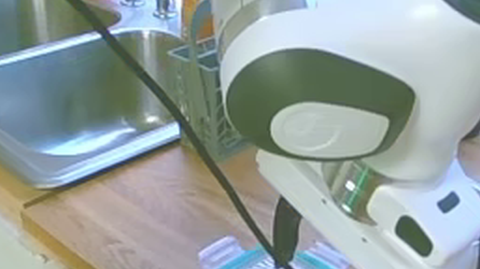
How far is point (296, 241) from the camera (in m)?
0.647
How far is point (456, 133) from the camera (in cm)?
45.8
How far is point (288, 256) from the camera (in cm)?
66.1
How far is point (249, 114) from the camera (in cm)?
41.2
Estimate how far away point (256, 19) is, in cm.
41.6
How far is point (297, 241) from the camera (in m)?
0.651
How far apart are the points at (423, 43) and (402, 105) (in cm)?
3.7
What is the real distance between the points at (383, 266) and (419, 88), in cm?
17.6
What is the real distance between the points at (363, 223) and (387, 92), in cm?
16.7
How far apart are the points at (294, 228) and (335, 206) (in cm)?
7.4
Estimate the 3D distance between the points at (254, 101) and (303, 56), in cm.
3.8
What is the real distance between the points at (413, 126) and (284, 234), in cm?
22.8
